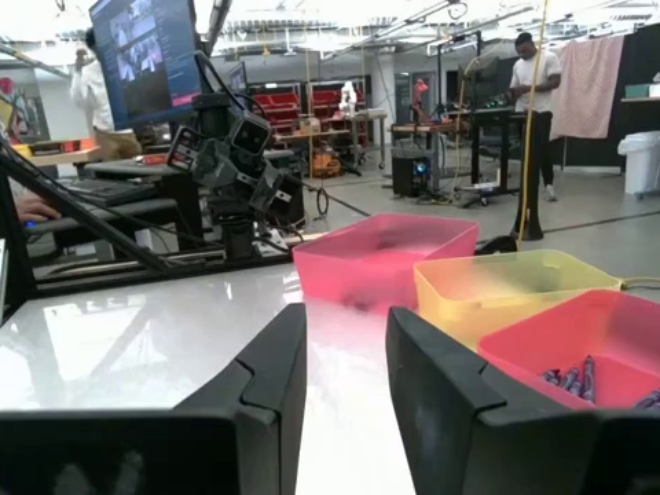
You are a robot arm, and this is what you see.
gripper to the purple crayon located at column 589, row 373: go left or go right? Right
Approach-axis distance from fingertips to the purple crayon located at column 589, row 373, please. 0.239 meters
